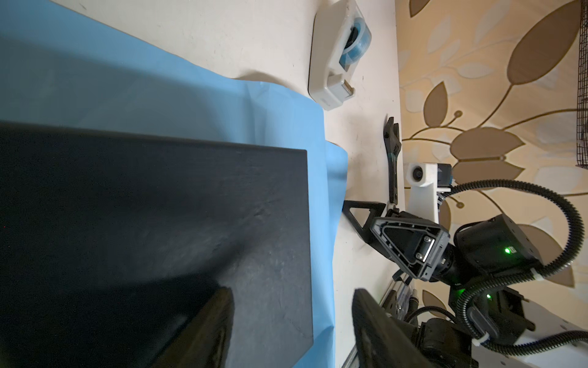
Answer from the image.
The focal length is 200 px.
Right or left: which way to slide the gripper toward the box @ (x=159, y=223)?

left

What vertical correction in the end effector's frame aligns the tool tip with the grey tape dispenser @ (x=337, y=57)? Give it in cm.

up by 10.5

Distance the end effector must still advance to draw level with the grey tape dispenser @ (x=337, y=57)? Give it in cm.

22.6

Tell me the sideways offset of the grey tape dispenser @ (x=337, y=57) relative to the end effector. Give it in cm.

right by 5.8

